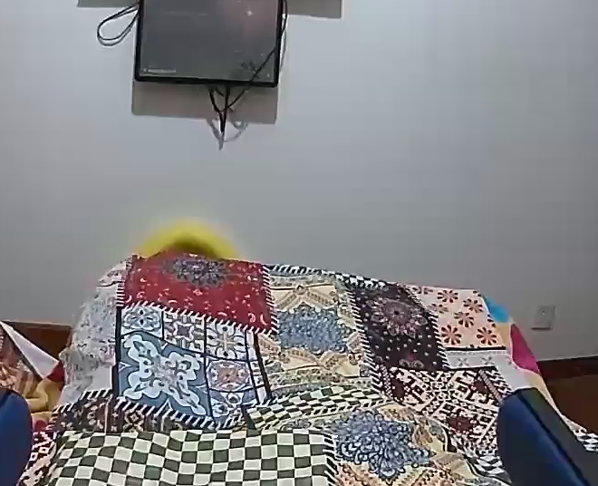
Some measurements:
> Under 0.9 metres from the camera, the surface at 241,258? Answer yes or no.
no
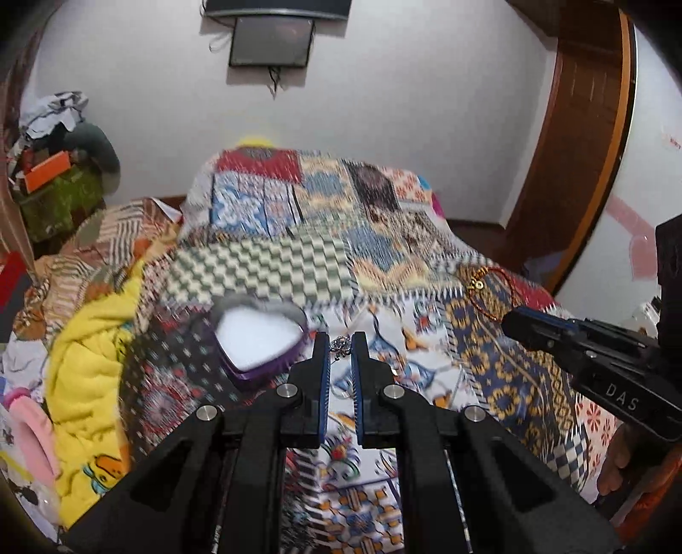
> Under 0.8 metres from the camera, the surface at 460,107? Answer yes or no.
no
